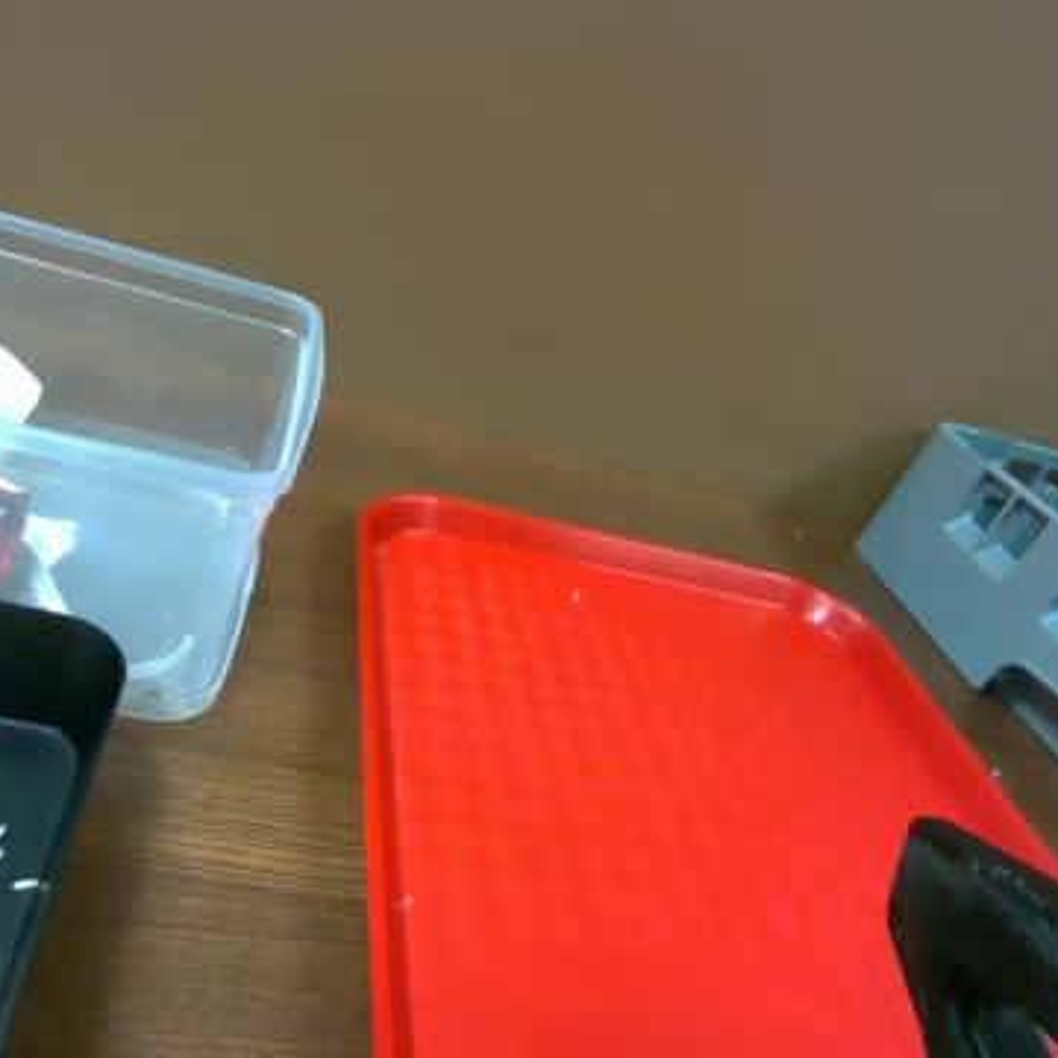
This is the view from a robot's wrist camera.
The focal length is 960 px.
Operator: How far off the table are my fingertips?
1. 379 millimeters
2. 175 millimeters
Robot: 2. 175 millimeters
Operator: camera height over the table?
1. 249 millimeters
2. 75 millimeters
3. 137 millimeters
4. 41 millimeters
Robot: 1. 249 millimeters
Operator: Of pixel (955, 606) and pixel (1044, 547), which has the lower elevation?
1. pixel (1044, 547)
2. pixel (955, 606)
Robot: 2. pixel (955, 606)
